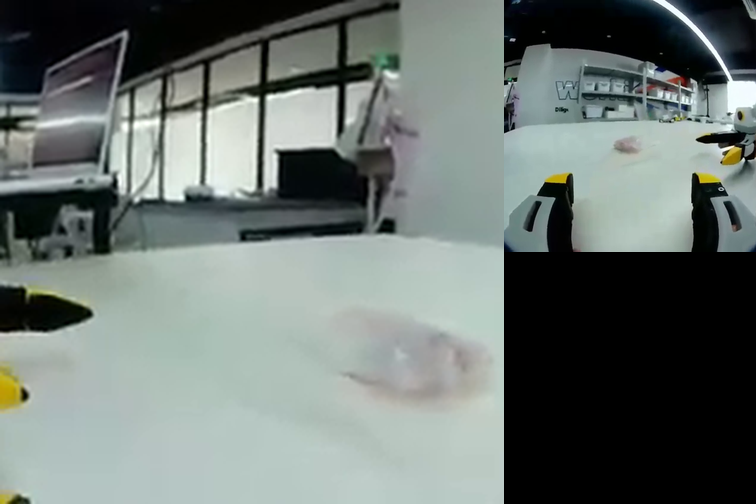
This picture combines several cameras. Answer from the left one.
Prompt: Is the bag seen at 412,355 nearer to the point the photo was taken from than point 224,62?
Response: yes

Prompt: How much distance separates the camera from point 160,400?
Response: 28.5 cm

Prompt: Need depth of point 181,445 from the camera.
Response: 23.1 cm

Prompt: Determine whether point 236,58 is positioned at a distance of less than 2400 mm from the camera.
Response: no

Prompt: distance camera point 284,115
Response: 509.0 cm

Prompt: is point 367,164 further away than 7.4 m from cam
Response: no

